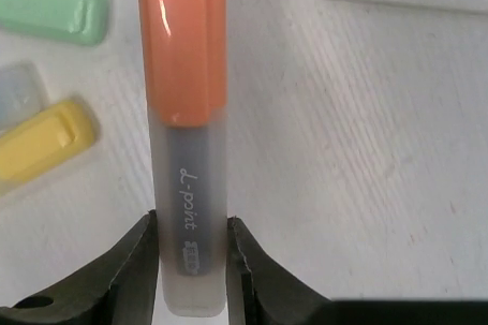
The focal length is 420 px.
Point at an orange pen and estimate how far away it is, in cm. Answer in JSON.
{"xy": [181, 55], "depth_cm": 10.5}
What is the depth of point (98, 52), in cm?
18.3
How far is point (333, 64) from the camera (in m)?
0.173
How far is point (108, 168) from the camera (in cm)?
19.7
